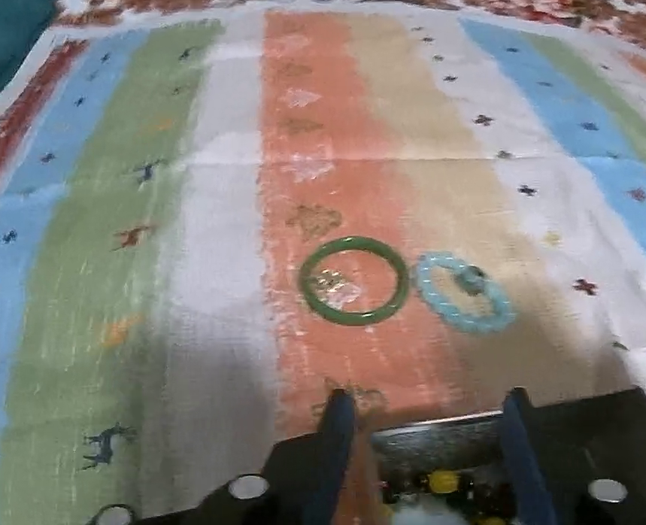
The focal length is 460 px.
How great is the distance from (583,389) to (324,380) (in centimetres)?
16.5

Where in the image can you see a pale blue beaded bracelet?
[465, 292]

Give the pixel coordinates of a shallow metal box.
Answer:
(442, 434)

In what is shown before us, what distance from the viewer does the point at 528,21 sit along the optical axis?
0.74 m

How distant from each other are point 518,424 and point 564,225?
0.32 metres

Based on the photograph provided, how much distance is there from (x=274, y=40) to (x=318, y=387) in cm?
50.1

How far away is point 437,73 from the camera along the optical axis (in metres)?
0.55

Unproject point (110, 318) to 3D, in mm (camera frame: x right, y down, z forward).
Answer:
(-147, 35, 290)

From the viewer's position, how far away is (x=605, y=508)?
5.8 cm

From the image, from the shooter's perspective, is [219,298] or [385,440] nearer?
[385,440]

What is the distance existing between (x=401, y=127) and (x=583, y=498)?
429 mm

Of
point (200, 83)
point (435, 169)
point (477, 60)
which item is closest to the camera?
point (435, 169)

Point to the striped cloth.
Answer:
[119, 216]

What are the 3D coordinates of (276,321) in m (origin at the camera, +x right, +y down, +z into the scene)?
(-0.030, 0.037, 0.291)

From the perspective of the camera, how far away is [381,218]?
0.36m

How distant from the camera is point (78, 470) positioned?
0.710 feet

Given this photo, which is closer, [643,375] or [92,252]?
[643,375]

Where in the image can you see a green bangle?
[353,281]

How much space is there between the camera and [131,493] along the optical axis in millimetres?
210

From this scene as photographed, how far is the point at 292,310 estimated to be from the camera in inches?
11.71

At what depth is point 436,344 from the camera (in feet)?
0.92
